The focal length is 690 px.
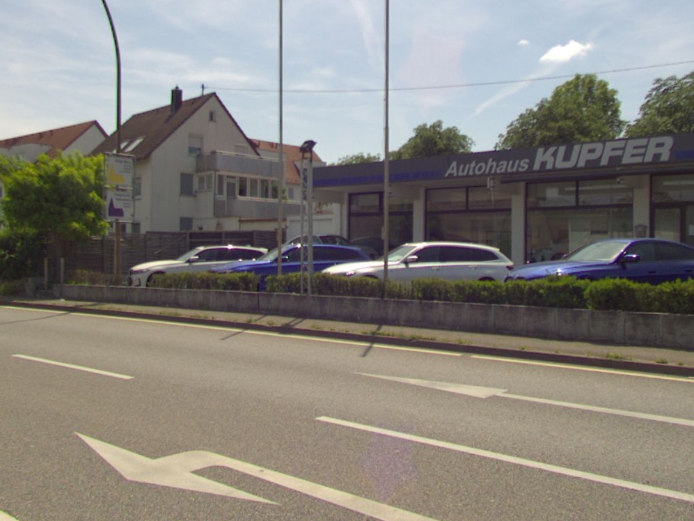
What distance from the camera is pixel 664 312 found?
379 inches

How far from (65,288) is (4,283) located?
13.9 ft

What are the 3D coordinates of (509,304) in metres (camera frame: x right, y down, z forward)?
(2.54, 0.67, 11.01)

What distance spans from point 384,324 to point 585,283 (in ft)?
11.8

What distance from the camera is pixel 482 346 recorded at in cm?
965

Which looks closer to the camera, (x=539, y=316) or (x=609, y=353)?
(x=609, y=353)

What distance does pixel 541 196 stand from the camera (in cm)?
2369

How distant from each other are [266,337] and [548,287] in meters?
4.62

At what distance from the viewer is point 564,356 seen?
8.87 m

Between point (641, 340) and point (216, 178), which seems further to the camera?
point (216, 178)

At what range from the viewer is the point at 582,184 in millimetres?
22814

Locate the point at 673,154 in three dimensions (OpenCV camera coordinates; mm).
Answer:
(8663, -2726, 18558)

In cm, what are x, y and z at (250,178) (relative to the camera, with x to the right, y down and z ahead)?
(-636, -525, 4567)

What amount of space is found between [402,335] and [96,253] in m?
15.9

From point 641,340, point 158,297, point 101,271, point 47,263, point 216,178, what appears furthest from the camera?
point 216,178

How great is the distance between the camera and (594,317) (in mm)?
10012

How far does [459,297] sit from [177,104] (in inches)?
1580

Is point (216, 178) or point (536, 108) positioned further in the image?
point (536, 108)

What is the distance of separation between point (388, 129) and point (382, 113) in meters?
0.29

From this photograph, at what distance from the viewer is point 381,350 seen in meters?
10.1

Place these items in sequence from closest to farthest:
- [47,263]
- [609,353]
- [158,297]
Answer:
[609,353]
[158,297]
[47,263]

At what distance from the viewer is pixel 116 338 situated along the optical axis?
39.8 ft

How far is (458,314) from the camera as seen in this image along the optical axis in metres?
11.5
